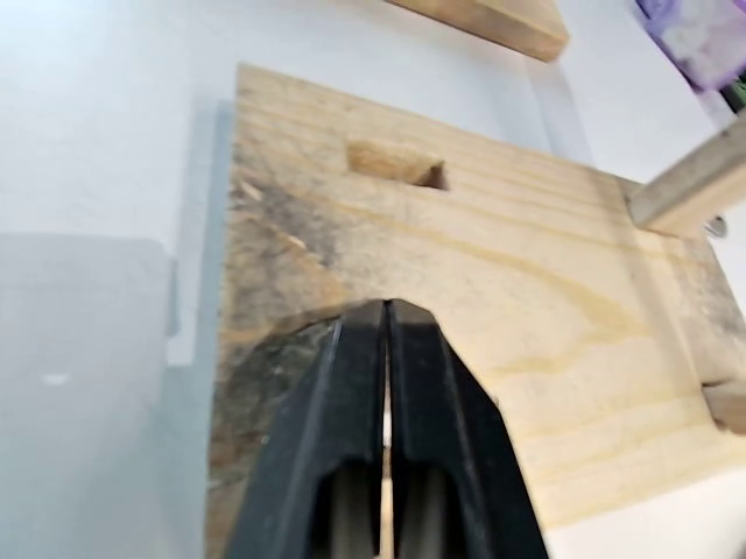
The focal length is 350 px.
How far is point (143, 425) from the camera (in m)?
0.092
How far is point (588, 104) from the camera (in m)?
0.238
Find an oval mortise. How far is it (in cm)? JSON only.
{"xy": [389, 162], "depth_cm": 12.9}
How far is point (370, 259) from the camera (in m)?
0.108
